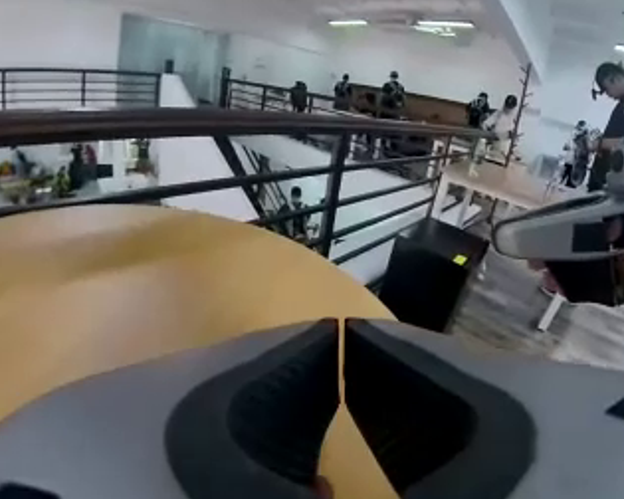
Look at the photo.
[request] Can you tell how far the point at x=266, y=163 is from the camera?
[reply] It's 5.709 meters away.
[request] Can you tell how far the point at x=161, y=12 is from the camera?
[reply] It's 4.406 meters away.
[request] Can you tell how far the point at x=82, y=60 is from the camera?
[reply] It's 4.027 meters away.
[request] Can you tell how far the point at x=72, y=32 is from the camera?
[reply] It's 3.625 meters away.
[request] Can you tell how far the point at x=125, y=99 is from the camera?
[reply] It's 5.002 meters away.
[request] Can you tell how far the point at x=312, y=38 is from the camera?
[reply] It's 6.265 meters away.
